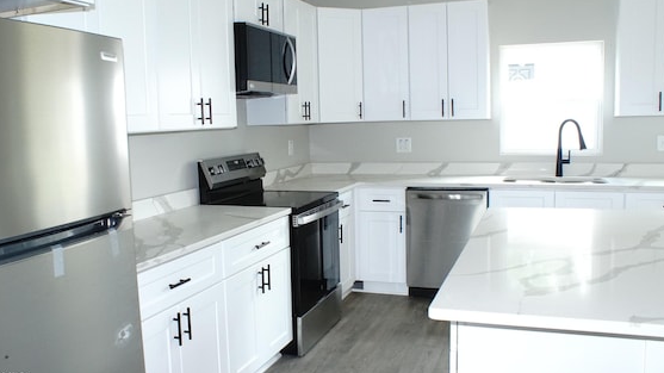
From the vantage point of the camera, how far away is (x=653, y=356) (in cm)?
153

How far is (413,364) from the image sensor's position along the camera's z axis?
3.33 metres

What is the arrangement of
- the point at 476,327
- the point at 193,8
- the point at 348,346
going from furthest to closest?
the point at 348,346, the point at 193,8, the point at 476,327

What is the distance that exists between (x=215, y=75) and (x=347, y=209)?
161 cm

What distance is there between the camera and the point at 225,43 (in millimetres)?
3236

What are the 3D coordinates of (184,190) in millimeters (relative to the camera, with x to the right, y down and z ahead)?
(-840, 20, 3436)

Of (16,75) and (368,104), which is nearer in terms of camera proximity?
(16,75)

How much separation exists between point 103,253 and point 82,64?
19.7 inches

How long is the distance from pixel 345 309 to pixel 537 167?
1886 millimetres

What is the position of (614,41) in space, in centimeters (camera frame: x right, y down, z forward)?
(208, -107, 453)

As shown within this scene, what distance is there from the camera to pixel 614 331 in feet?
4.67

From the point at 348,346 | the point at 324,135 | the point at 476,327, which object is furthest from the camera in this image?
the point at 324,135

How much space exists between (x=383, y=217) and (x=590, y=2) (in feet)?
7.25

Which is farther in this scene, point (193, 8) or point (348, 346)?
point (348, 346)

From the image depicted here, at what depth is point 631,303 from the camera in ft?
5.08

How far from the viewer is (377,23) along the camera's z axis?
4.69 meters

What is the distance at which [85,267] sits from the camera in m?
1.56

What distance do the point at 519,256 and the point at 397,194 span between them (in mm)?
2436

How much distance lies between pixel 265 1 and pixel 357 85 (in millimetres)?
1242

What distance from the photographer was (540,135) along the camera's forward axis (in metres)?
4.86

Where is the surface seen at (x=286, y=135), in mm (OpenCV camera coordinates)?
(-366, -414, 4900)

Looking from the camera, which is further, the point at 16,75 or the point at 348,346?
the point at 348,346

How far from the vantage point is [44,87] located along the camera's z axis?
1.42 m
